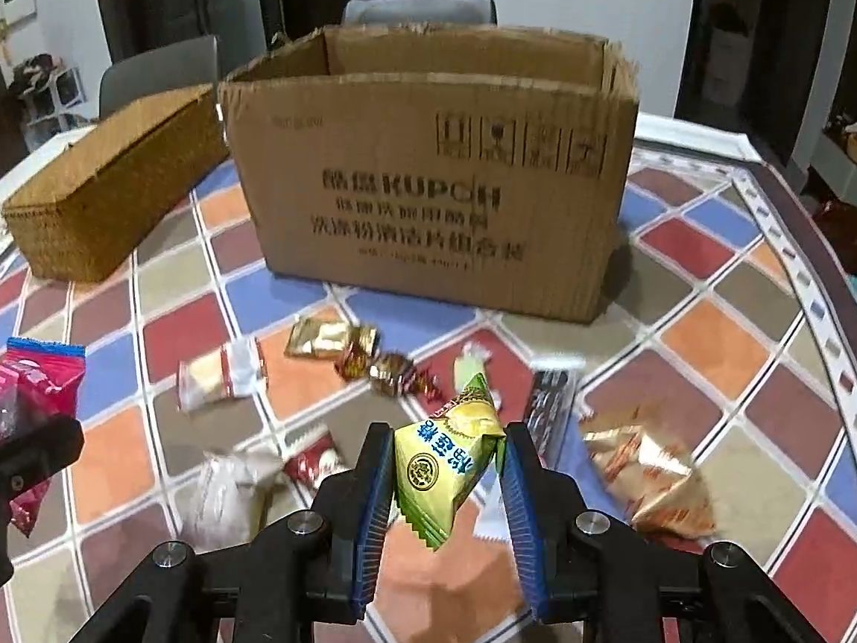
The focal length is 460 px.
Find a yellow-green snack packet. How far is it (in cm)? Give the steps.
Location: (442, 453)
Opposite edges: (400, 428), (481, 475)
Size in the image = √((481 - 400)² + (475 - 428)²) = 94 px
Physical size ≈ 2.4 cm
Distance = focal length · physical size / size in the image = 460 · 2.4 / 94 = 11.7 cm
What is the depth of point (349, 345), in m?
0.27
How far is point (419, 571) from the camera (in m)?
0.18
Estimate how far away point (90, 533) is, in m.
0.18
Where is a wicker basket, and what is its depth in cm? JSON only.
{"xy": [77, 217], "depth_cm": 29.6}
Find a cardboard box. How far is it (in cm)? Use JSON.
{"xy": [450, 164], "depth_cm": 22.4}
